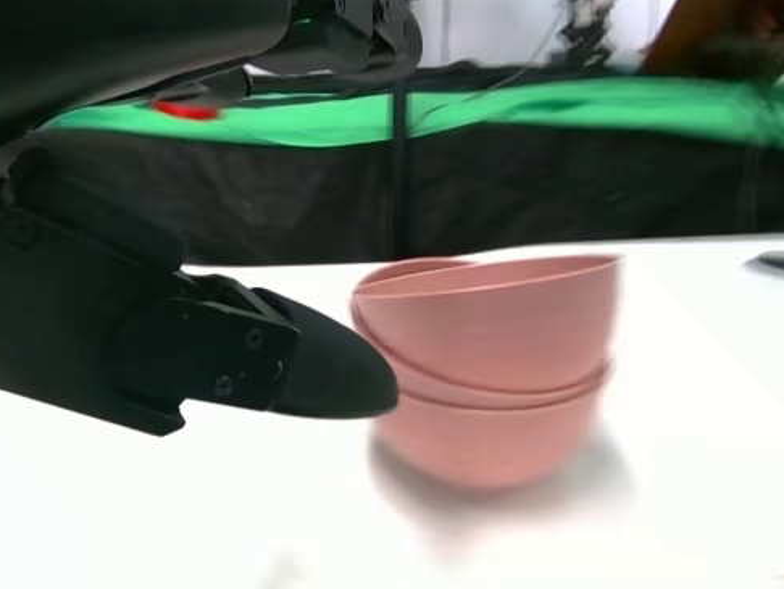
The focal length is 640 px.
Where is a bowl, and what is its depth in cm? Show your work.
Pixel: (478, 449)
Edges: (389, 447), (587, 432)
Span in the image = sqrt((587 - 389)^2 + (447 - 432)^2) = 199 px
True span ≈ 7.9 cm
Depth = focal length * true span / span in the image = 640 * 7.9 / 199 = 25.4 cm
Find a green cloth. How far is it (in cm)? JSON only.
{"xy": [742, 113], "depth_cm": 78.8}
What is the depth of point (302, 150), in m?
0.842
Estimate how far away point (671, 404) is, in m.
0.326
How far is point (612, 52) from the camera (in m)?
1.360
